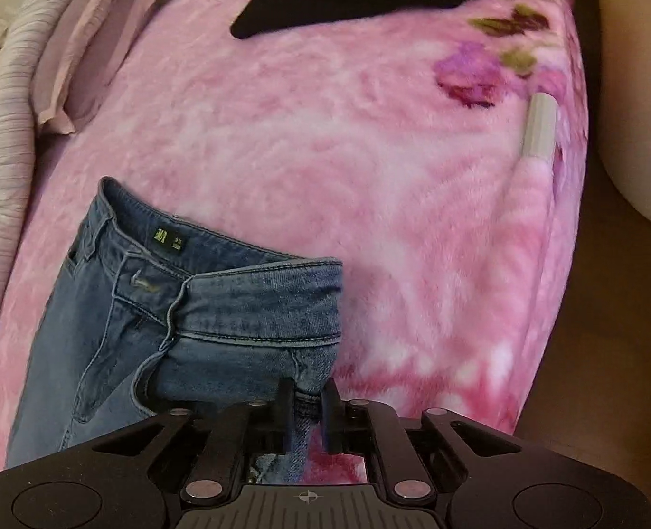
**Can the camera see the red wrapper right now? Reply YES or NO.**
NO

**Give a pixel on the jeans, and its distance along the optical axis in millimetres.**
x=128, y=333, 224 millimetres

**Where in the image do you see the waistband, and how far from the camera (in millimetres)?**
x=232, y=300, 168 millimetres

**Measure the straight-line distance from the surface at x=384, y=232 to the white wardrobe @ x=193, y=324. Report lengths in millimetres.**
I can't spot any white wardrobe.

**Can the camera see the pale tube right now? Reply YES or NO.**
YES

